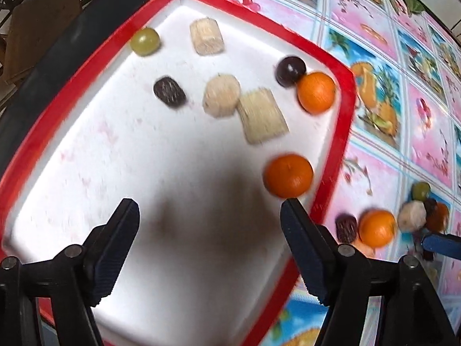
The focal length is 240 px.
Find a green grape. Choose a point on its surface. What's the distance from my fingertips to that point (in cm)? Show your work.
Where the fingertips would meet: at (209, 201), depth ≈ 13.1 cm
Green grape: at (145, 41), depth ≈ 19.1 cm
Forward = object depth - fingertip depth = 19.1 - 13.1 = 6.0 cm
Right of the fingertips ≈ -5.5 cm
Down from the fingertips ≈ -11.7 cm
Total distance = sqrt(forward^2 + right^2 + down^2) = sqrt(6.0^2 + (-5.5)^2 + (-11.7)^2) = 14.3 cm
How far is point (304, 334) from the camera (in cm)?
14.1
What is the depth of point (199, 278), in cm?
15.0
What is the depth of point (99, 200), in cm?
15.8
